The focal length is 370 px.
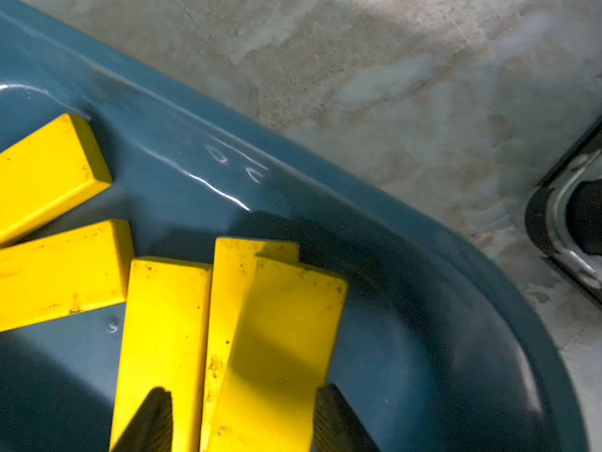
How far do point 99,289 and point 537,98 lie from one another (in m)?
0.166

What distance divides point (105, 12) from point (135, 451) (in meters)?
0.150

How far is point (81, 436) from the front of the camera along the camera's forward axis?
13.6 centimetres

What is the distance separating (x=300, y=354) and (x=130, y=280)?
6.1cm

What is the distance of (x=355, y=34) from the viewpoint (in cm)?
14.3

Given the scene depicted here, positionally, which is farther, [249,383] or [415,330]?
[415,330]

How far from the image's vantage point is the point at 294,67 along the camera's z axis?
0.142 m

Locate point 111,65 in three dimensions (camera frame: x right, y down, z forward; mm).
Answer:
(-44, -35, 78)

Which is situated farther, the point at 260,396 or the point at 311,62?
the point at 311,62

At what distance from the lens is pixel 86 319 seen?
136mm

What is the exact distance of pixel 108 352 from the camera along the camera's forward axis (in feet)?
0.447

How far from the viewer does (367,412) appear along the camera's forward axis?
14.0 centimetres

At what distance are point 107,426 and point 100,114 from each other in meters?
0.113

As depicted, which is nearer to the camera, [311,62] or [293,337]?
[293,337]

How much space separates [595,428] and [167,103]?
0.543 feet

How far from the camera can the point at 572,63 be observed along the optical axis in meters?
0.146

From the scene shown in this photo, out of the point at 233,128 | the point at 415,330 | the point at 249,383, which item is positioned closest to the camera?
the point at 233,128

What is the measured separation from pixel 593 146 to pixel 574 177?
18 mm

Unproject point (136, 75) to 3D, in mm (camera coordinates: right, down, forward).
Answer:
(-38, -32, 78)

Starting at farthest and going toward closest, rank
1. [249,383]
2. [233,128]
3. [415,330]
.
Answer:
[415,330] → [249,383] → [233,128]

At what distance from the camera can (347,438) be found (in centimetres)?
8.0

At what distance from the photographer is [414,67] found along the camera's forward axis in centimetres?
14.4

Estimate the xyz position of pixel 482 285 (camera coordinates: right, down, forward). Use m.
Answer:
(0.035, 0.011, 0.085)
